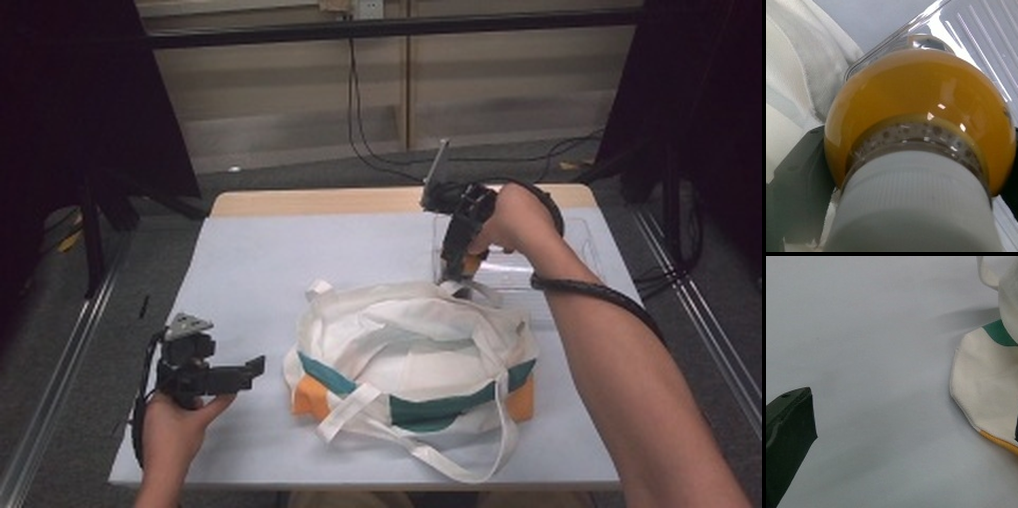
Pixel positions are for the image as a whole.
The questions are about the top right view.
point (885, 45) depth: 19.7 cm
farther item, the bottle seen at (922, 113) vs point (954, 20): Point (954, 20)
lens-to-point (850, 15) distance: 19.2 cm
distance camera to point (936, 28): 19.1 cm
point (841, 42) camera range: 19.4 cm
